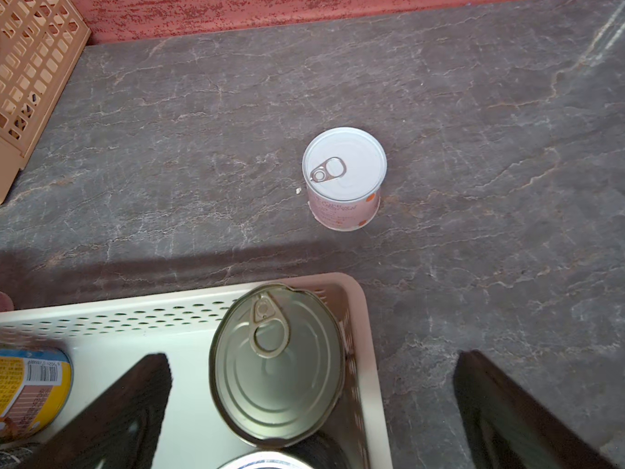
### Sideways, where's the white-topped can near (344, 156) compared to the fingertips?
About 32 millimeters right.

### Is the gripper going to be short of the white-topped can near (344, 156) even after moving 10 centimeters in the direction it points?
Yes

